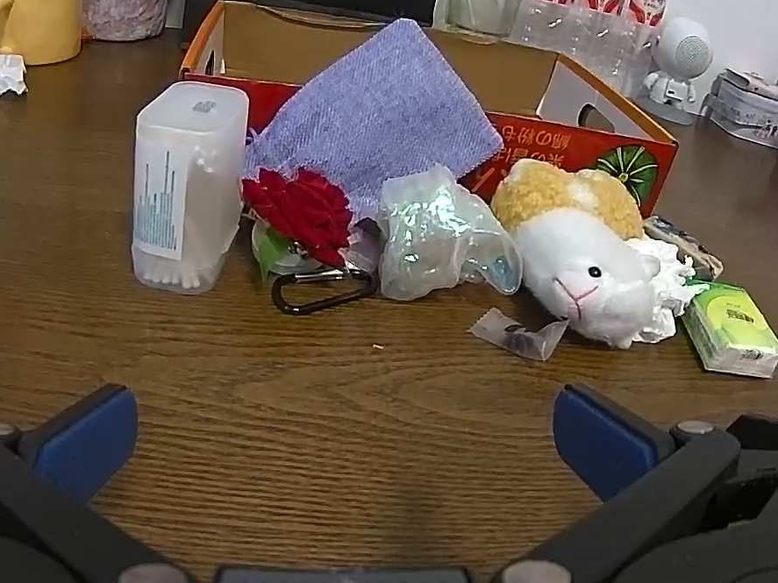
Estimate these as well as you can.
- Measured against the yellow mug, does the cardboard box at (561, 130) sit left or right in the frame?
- Right
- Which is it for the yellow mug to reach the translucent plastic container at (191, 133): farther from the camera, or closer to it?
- Closer
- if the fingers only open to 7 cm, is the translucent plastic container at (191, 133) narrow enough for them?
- Yes
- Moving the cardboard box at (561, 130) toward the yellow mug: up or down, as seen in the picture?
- Up
